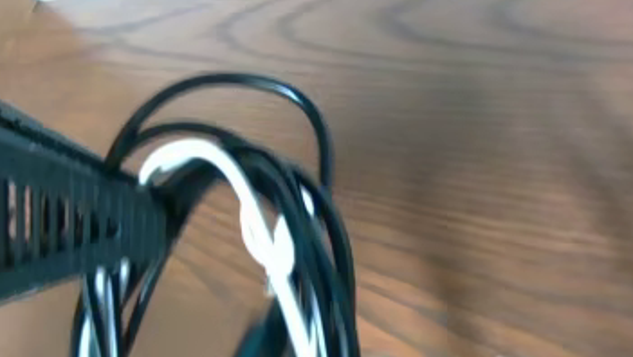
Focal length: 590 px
Input: please estimate depth for the spot at pixel (x=251, y=35)
(a) 2.680 m
(b) 1.220 m
(c) 0.555 m
Output: (c)
Input: Which object has the greater depth, the spot at pixel (x=258, y=123) or the spot at pixel (x=49, y=100)?
(a) the spot at pixel (x=49, y=100)
(b) the spot at pixel (x=258, y=123)
Output: (a)
Input: What's the distance between the spot at pixel (x=195, y=96) and the spot at pixel (x=258, y=123)?
(a) 0.104 m
(b) 0.451 m
(c) 0.216 m
(d) 0.050 m
Output: (a)
Input: What's the distance between the spot at pixel (x=49, y=100) and the spot at pixel (x=98, y=65)?
(a) 0.083 m
(b) 0.019 m
(c) 0.040 m
Output: (a)
Input: Range to the spot at pixel (x=195, y=96)?
(a) 0.553 m
(b) 0.869 m
(c) 0.352 m
Output: (a)
Input: Which has more distance from the camera: the spot at pixel (x=98, y=65) or the spot at pixel (x=565, y=40)?
(a) the spot at pixel (x=98, y=65)
(b) the spot at pixel (x=565, y=40)
Output: (a)
Input: How far is the spot at pixel (x=172, y=101) from me, looking through this camera?
(a) 0.229 m
(b) 0.566 m
(c) 0.889 m
(d) 0.360 m
Output: (b)
Input: Tell me the distance between the spot at pixel (x=172, y=101) and the spot at pixel (x=251, y=35).
(a) 0.148 m
(b) 0.098 m
(c) 0.224 m
(d) 0.338 m
Output: (b)
